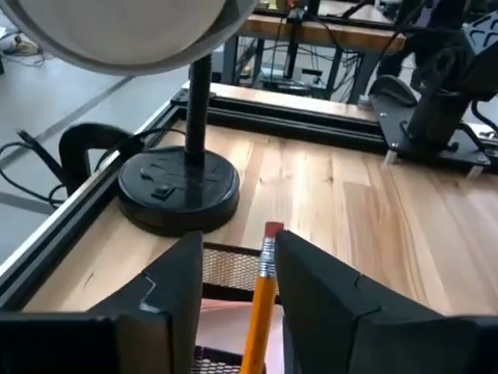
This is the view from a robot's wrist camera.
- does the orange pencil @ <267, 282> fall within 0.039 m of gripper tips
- yes
